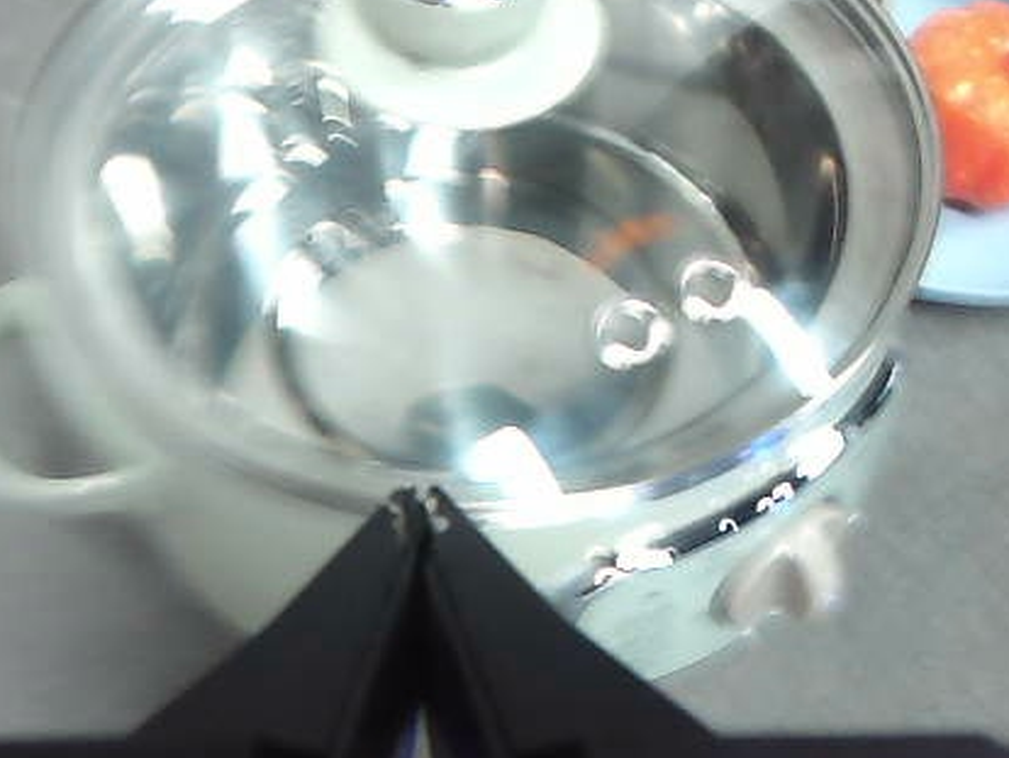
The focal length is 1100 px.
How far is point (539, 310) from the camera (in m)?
0.365
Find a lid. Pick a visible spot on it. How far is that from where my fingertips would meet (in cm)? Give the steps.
Where the fingertips would meet: pixel (417, 524), depth ~ 13.3 cm
Lid: pixel (483, 123), depth ~ 26.3 cm
Ahead = object depth - fingertip depth = 26.3 - 13.3 = 13.0 cm
Right of the fingertips ~ 1.6 cm
Down from the fingertips ~ -6.9 cm
Distance = sqrt(ahead**2 + right**2 + down**2) = sqrt(13.0**2 + 1.6**2 + (-6.9)**2) = 14.8 cm
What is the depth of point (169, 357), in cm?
27.5
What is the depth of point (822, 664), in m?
0.347
